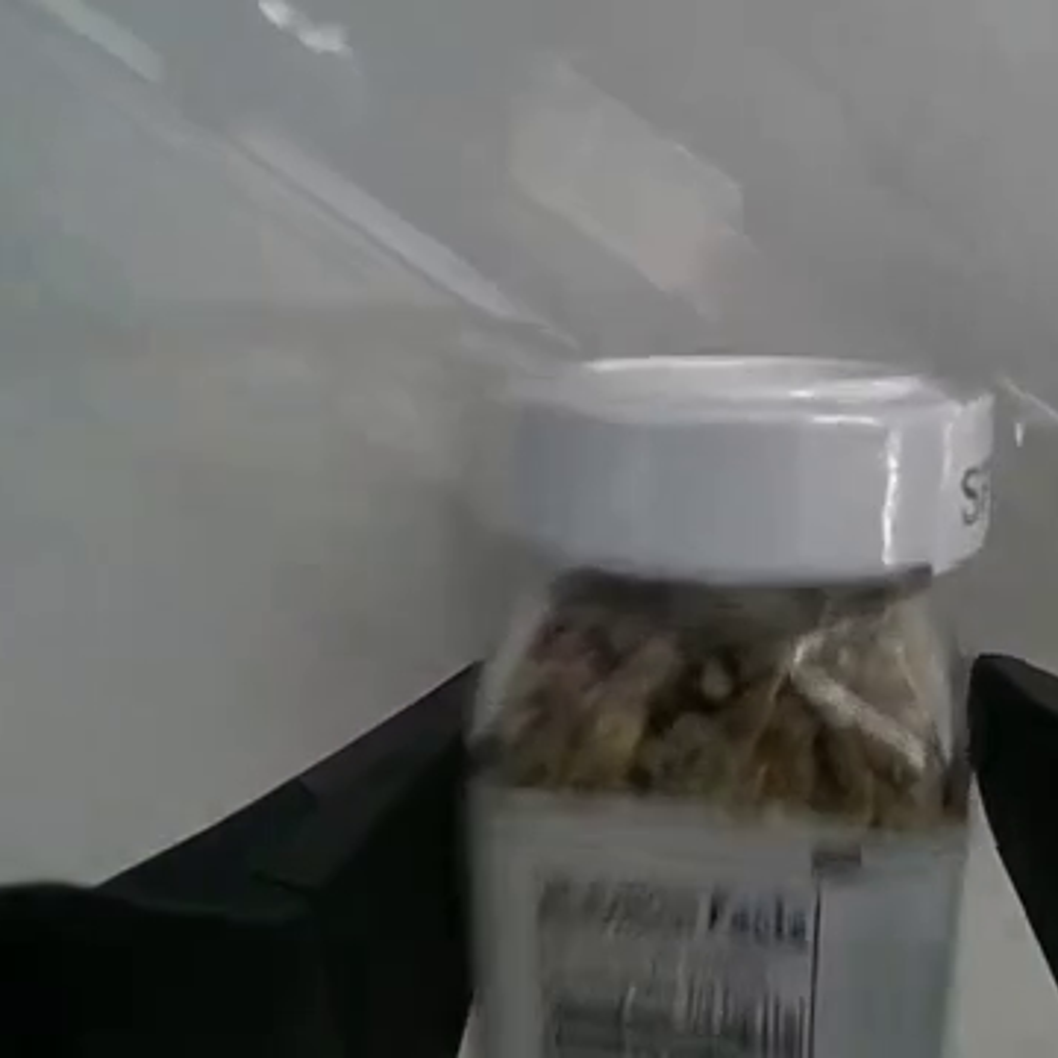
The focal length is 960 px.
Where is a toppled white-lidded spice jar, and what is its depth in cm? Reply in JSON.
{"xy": [745, 498], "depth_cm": 7.5}
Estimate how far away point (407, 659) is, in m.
0.127
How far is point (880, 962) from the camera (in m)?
0.081
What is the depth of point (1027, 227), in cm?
10.2
